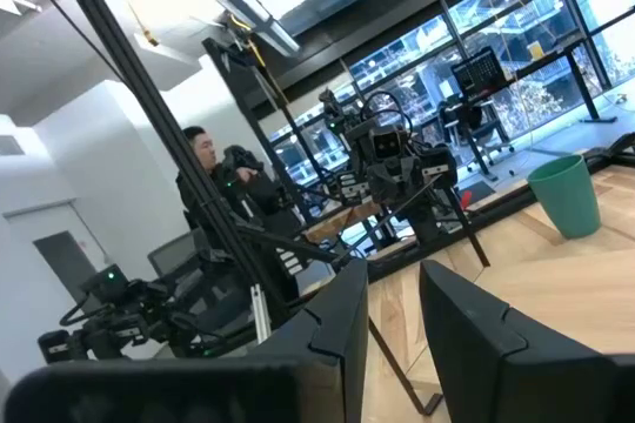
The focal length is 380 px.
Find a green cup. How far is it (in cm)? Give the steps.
Position in the image: (560, 181)
Endpoints: (552, 162), (581, 236)
Size in pixels = sqrt((581 - 552)**2 + (236 - 162)**2) = 79 px
True size ~ 11.5 cm
Distance = focal length * true size / size in pixels = 380 * 11.5 / 79 = 55.3 cm
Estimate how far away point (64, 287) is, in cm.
358.2
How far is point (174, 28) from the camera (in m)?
3.727
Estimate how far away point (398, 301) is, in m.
0.643
